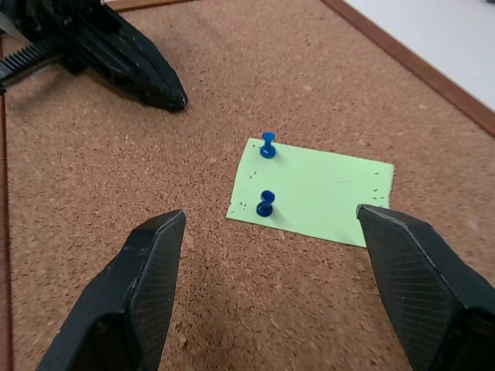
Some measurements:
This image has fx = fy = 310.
Estimate the distance that separates the blue pushpin at x=264, y=209 and the green note at x=319, y=187. Tell me briefly.
Roughly 0.033 m in a straight line.
What is the true length of the green note at x=319, y=187, not its size in pixels? Tell me briefly.
Around 0.076 m, longest side.
